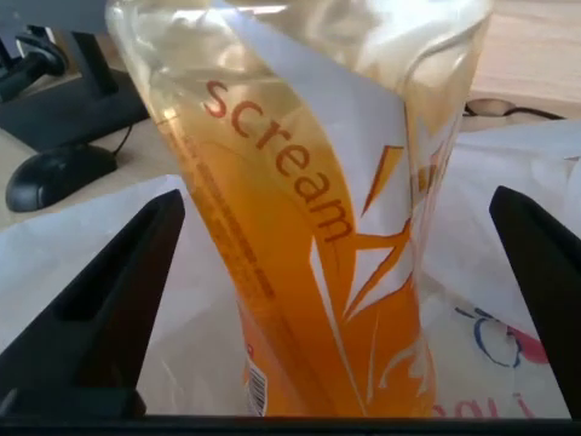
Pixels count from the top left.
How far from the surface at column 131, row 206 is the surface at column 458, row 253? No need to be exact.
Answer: 22 cm.
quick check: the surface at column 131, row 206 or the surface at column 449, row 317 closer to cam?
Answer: The surface at column 449, row 317.
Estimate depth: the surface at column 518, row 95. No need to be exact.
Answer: 36 cm.
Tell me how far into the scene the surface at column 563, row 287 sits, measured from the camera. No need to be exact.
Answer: 8 cm.
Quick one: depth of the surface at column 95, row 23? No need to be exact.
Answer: 32 cm.
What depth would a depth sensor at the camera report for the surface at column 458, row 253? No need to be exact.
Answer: 18 cm.
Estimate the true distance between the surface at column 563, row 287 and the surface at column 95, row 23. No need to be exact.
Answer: 36 cm.
